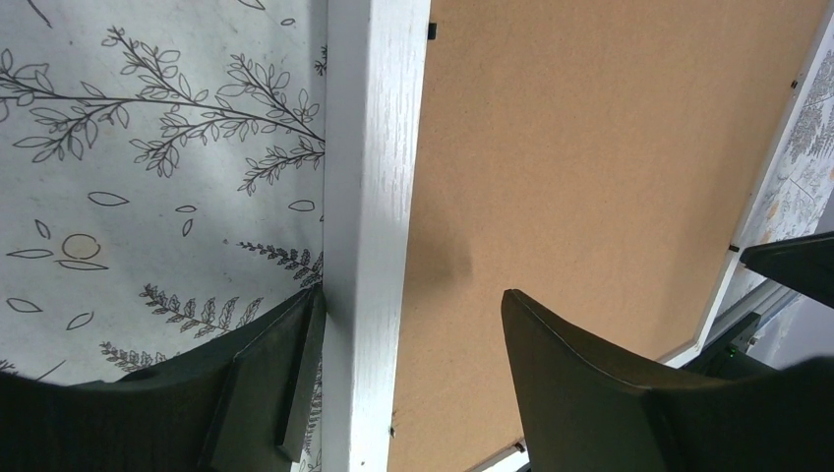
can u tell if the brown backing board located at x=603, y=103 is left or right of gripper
right

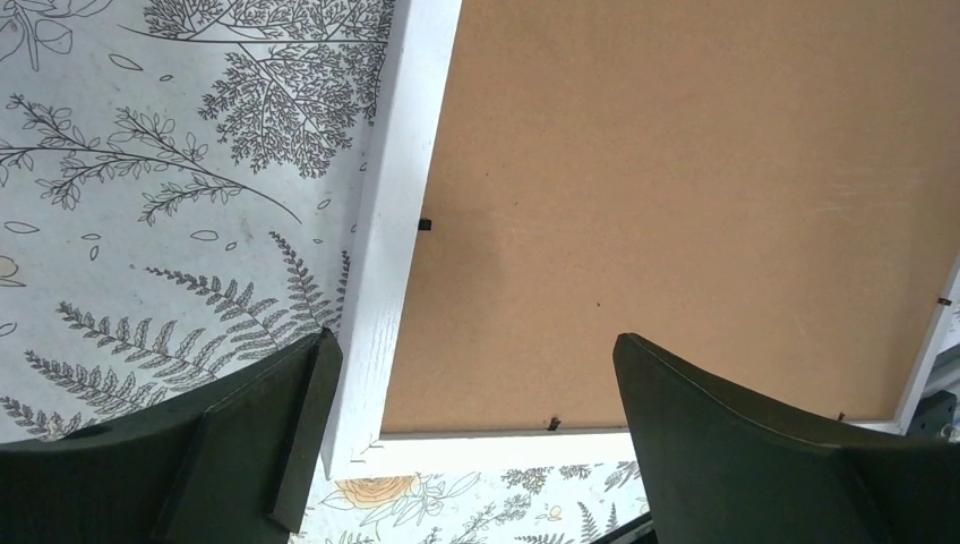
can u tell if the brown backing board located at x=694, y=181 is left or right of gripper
right

